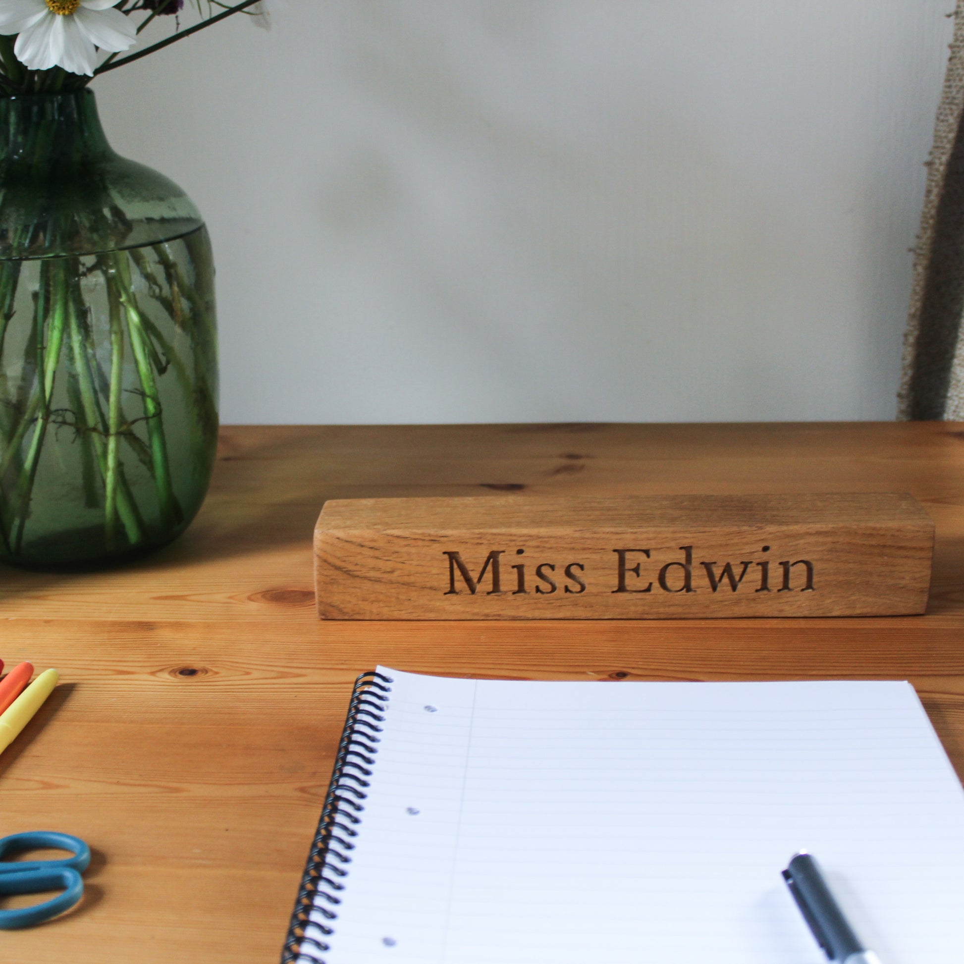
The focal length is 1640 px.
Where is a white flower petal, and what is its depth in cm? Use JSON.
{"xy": [75, 48], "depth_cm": 66.2}
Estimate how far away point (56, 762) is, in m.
0.639
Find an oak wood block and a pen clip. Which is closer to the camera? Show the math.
Oak wood block: pixel (623, 555), depth ≈ 71.6 cm
Pen clip: pixel (808, 915), depth ≈ 54.3 cm
Compare the depths: 54.3 < 71.6
Answer: pen clip
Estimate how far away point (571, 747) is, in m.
0.632
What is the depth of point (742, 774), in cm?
61.4
